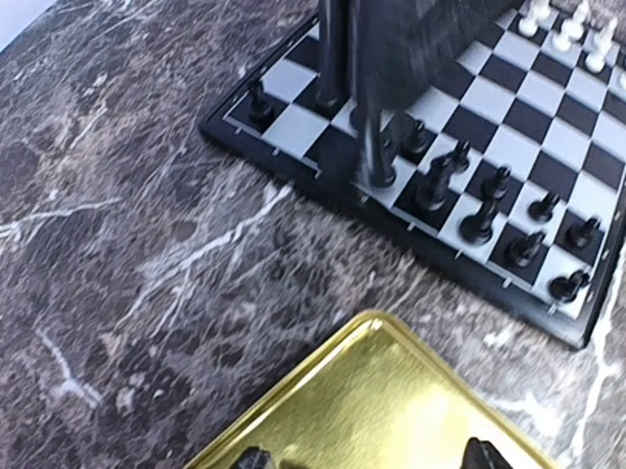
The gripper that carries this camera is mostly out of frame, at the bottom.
(1) How big is the gap between the gripper tips and the gold tray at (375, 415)? In centimeters, please. A rough figure will do. Leave out the unit.
Solution: 14
(2) Determine the left-right offset of the small pawn at (476, 227) from the fingertips. In centimeters, please. A rough figure will do. Leave out the unit. Count right as positive.
Solution: +6
(3) How far ahead, along the approach direction, is the small pawn at (476, 227) from the gripper fingers? In centimeters, please. A rough figure will do. Leave out the unit.
Solution: 16
